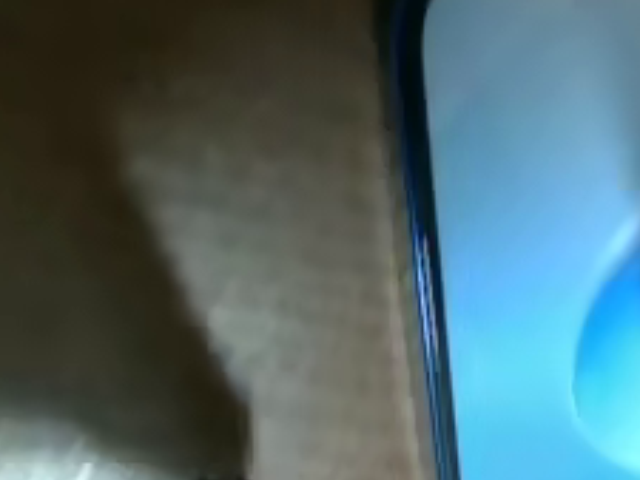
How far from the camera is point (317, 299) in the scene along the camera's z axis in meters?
0.097

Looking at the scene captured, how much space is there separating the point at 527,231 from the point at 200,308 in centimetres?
3.3

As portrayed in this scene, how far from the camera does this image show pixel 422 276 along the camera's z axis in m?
0.094

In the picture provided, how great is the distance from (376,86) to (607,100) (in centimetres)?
2.1

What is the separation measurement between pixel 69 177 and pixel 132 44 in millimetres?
13

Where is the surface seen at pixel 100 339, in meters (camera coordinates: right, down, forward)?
(-0.020, 0.010, 0.093)

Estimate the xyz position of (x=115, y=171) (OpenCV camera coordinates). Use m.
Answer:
(-0.017, -0.006, 0.085)

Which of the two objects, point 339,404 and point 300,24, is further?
point 339,404

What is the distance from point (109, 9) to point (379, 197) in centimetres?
3.0

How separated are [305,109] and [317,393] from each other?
33 mm

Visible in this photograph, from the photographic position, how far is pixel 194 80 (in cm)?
8.3

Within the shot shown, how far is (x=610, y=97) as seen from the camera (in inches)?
3.25

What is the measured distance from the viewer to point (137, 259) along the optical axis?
90 mm

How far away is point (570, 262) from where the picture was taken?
9.1 cm

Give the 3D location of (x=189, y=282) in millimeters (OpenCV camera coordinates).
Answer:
(-12, 4, 92)

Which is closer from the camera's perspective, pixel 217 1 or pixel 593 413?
pixel 217 1

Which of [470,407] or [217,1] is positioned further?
[470,407]

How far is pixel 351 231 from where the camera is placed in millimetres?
93

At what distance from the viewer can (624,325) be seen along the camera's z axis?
0.097 metres

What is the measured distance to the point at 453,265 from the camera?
0.090 meters
